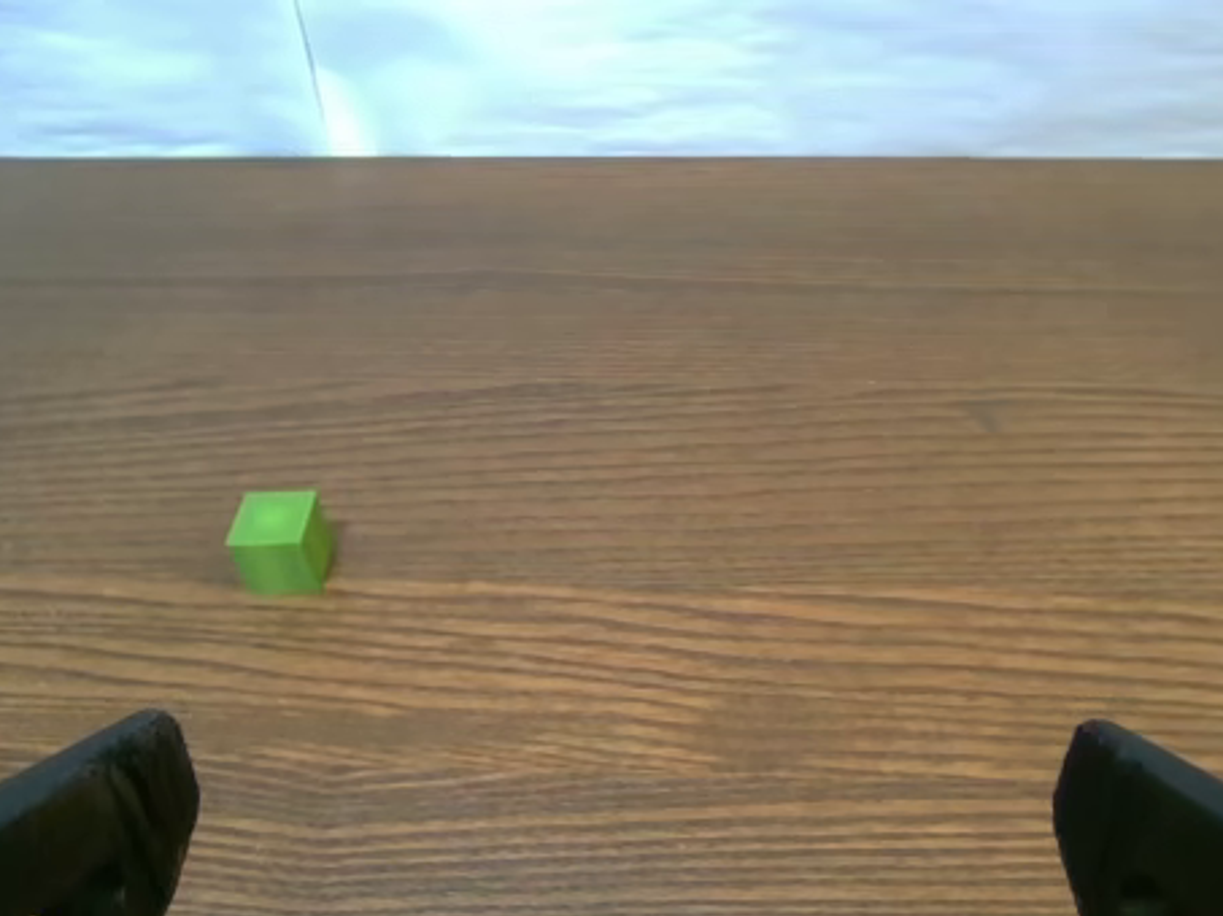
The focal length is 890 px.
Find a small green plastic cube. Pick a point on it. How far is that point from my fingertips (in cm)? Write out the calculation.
Where the fingertips would meet: at (622, 767), depth ~ 9.9 cm
Small green plastic cube: at (279, 536), depth ~ 30.9 cm
Ahead = object depth - fingertip depth = 30.9 - 9.9 = 21.0 cm
Right of the fingertips ~ -11.9 cm
Down from the fingertips ~ -1.6 cm
Straight-line distance = sqrt(ahead**2 + right**2 + down**2) = sqrt(21.0**2 + (-11.9)**2 + (-1.6)**2) = 24.2 cm
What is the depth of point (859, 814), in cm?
25.4
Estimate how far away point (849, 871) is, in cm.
24.1
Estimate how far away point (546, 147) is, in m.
0.60
